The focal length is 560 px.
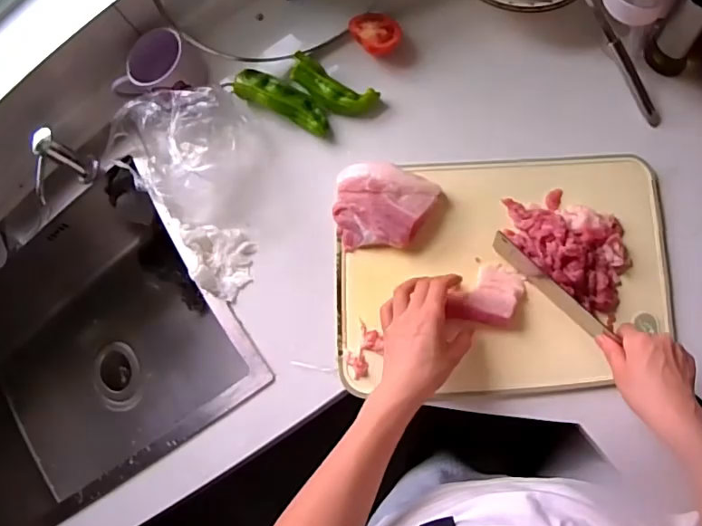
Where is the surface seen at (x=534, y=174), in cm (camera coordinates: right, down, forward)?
(22.3, -10.5, 64.6)

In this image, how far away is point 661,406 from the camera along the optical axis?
43.7 cm

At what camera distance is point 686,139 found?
62.5 cm

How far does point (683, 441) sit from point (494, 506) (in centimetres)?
17.4

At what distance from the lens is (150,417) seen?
2.997ft

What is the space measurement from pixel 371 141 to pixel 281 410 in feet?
1.163

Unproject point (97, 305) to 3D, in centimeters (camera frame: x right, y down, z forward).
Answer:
(-47.7, 9.5, 97.2)

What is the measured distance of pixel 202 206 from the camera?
704 mm

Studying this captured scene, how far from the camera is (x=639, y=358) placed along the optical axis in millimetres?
473

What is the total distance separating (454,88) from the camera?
2.233 feet

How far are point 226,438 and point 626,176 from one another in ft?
1.950

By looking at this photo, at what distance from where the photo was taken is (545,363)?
1.956ft

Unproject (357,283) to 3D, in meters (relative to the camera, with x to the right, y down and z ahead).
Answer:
(0.008, 0.024, 0.663)

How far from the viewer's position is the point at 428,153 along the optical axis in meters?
0.672

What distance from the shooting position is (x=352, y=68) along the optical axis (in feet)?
2.376
